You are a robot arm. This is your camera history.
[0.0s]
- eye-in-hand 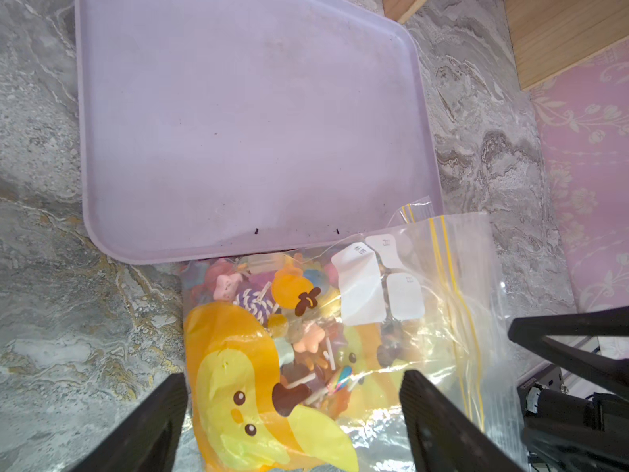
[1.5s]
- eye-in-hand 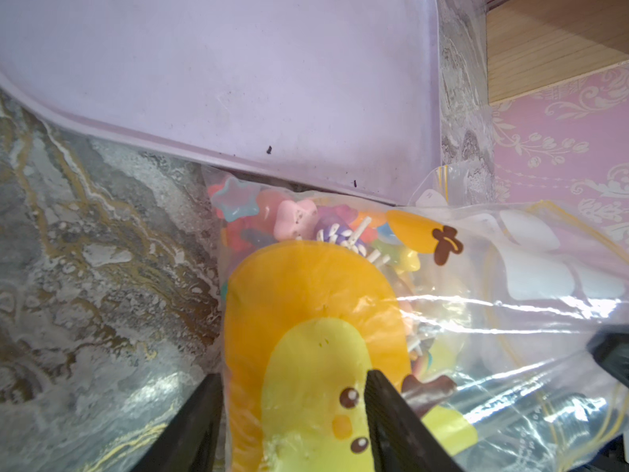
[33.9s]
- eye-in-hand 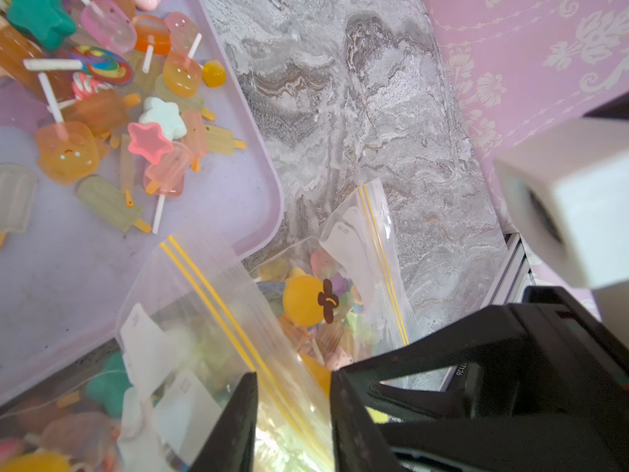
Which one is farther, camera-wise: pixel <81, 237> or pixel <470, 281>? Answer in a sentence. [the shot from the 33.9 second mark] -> Pixel <470, 281> is the farther one.
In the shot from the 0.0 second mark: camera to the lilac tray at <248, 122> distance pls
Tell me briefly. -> Around 24.1 cm.
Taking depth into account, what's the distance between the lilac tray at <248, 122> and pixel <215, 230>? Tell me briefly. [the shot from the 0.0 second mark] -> 10.0 cm
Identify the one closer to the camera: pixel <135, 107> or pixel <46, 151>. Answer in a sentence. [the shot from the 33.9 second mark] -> Pixel <46, 151> sits closer.
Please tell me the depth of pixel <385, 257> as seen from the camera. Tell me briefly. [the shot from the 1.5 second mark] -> Estimated at 10.9 cm.
